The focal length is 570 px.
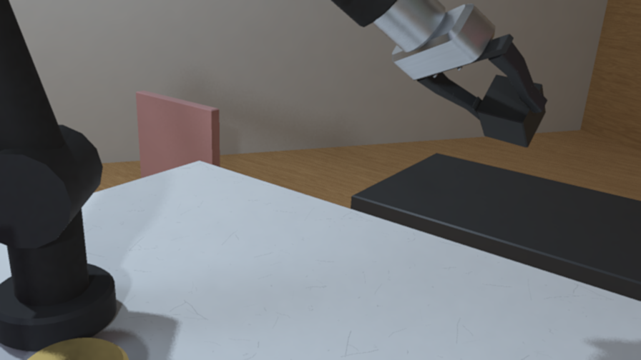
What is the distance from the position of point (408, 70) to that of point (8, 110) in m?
0.338

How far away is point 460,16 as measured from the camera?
44.6 centimetres

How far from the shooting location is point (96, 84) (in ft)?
8.912

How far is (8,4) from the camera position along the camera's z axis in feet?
1.532

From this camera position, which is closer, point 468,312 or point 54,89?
point 468,312

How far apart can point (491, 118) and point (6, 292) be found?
47.8 cm

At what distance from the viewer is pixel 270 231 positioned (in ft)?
2.540

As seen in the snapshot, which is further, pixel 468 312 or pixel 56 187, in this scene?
pixel 468 312

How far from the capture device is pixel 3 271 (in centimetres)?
64.4

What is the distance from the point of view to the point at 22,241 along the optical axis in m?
0.486

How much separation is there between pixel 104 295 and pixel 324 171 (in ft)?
7.770

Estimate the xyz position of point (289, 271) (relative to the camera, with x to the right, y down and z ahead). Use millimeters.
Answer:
(-37, 108, 677)

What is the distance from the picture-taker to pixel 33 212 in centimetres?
47.7

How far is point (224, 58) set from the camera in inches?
113.98

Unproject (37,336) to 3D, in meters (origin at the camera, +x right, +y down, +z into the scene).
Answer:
(-0.250, 0.138, 0.508)

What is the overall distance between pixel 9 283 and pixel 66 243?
9.4 cm

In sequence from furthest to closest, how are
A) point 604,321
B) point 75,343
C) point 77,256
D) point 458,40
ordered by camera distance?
1. point 604,321
2. point 77,256
3. point 75,343
4. point 458,40

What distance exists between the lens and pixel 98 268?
1.946ft

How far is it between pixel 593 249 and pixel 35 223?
50.26 inches

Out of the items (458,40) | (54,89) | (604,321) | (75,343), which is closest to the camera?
(458,40)

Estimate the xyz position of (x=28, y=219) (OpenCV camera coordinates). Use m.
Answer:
(-0.244, 0.033, 0.479)

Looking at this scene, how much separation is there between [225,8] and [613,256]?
2.124 meters

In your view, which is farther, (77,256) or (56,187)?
(77,256)
